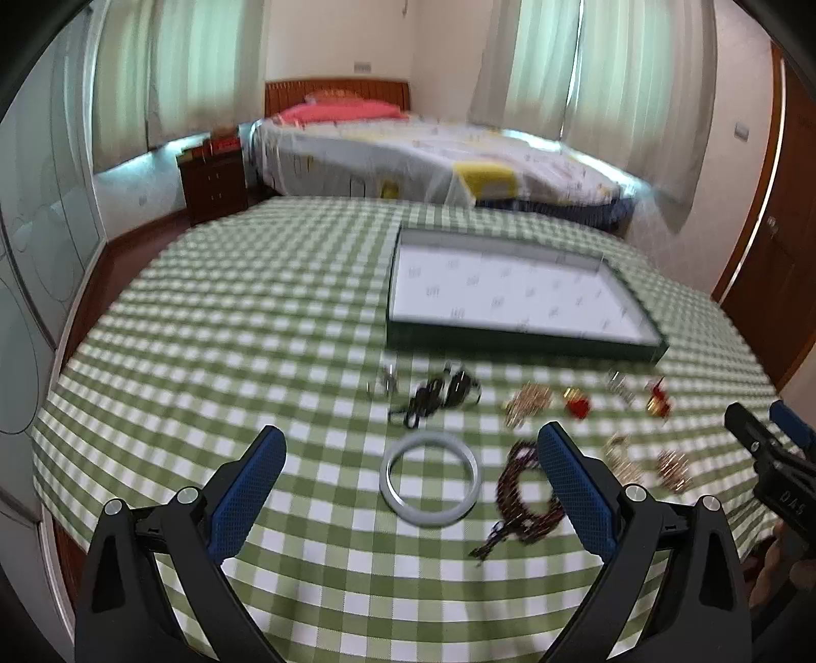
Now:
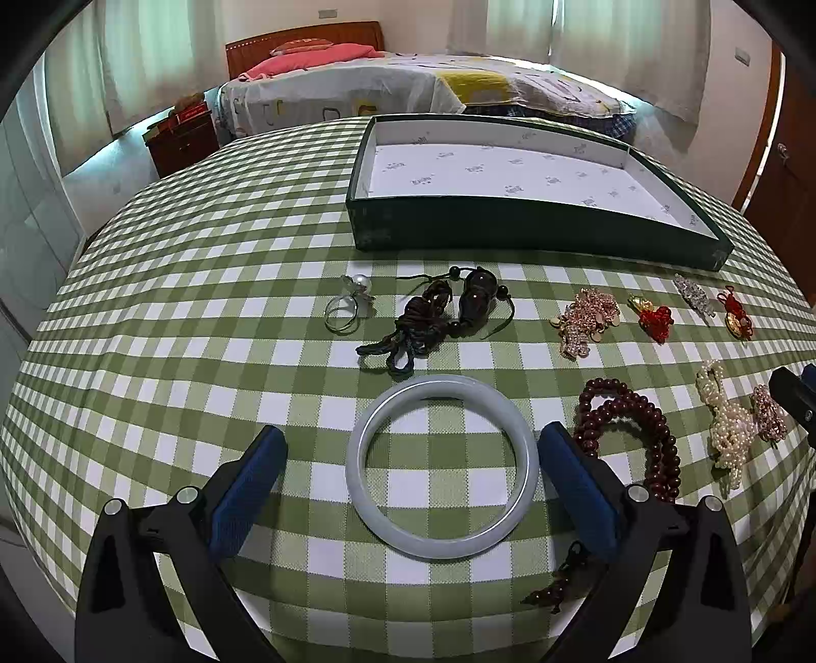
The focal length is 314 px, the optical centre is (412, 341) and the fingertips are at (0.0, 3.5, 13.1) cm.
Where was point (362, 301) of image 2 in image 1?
[391, 382]
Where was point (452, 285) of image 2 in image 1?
[445, 378]
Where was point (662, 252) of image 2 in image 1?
[602, 353]
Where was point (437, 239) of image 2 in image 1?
[439, 344]
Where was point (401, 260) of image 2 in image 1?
[415, 354]
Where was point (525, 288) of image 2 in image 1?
[490, 381]
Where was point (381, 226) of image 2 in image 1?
[405, 333]
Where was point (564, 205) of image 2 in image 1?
[525, 333]
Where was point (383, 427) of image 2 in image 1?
[400, 456]
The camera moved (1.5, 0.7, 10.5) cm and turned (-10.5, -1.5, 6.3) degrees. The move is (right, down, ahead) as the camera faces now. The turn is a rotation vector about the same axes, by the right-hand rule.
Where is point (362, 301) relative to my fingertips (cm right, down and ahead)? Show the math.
Match in image 1: (391, 382)
Lens distortion: small
Corrected for the turn = (391, 382) rotated by (10.5, 1.5, -6.3) degrees = (401, 326)
Disparity in x = 401 - 362 = 39 px
Pixels from centre = 401 - 412 = -11 px
Depth = (focal length * move right - pixels from centre * move ahead) / disparity = (314 * 1.5 - (-11) * 10.5) / 39 = (471 - (-115.5)) / 39 = 586.5 / 39 = 15.0 cm
Right of the camera = (x - centre x) * depth / focal length = (362 - 412) * 15.0 / 314 = -2.4 cm
Down from the camera = (y - centre y) * depth / focal length = (301 - 341) * 15.0 / 314 = -1.9 cm
From the fingertips = (right, down, depth) - fingertips = (-2.4, -1.9, 15.0) - (0.0, 3.5, 13.1) = (-2.4, -5.4, 1.9) cm
If I closed now, would that point be between the fingertips? no
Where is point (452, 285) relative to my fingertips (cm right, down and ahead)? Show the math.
Match in image 1: (445, 378)
Lens distortion: small
Corrected for the turn = (445, 378) rotated by (10.5, 1.5, -6.3) degrees = (454, 316)
Disparity in y = 316 - 285 = 31 px
Pixels from centre = 316 - 341 = -25 px
Depth = (focal length * move down - pixels from centre * move ahead) / disparity = (314 * 0.7 - (-25) * 10.5) / 31 = (219.8 - (-262.5)) / 31 = 482.3 / 31 = 15.6 cm
Right of the camera = (x - centre x) * depth / focal length = (452 - 412) * 15.6 / 314 = 2.0 cm
Down from the camera = (y - centre y) * depth / focal length = (285 - 341) * 15.6 / 314 = -2.8 cm
From the fingertips = (right, down, depth) - fingertips = (2.0, -2.8, 15.6) - (0.0, 3.5, 13.1) = (2.0, -6.3, 2.5) cm
If I closed now, would that point be between the fingertips? no
